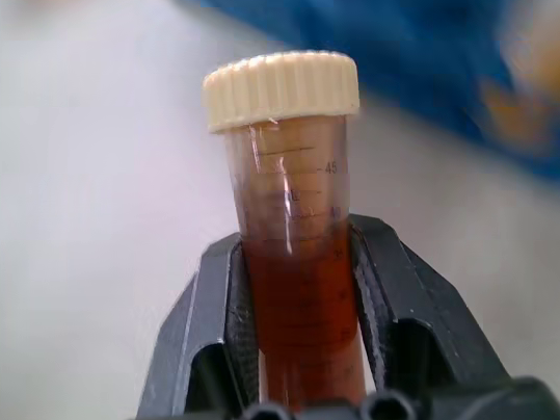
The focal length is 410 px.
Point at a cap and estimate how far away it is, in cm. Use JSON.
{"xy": [291, 83], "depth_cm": 7.1}
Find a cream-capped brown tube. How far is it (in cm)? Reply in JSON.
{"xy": [280, 106], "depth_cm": 7.1}
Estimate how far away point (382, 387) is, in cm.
6.8
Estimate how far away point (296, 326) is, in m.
0.082
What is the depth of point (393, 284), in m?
0.067
